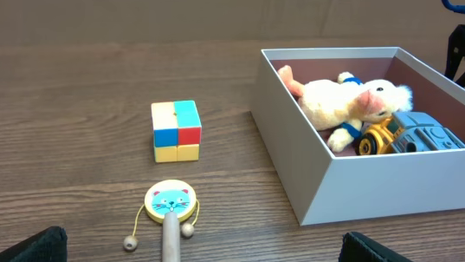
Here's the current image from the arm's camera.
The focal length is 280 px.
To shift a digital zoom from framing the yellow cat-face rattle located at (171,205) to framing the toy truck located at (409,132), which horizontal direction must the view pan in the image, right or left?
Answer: right
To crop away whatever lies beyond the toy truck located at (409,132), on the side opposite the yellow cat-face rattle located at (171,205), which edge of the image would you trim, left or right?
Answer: right
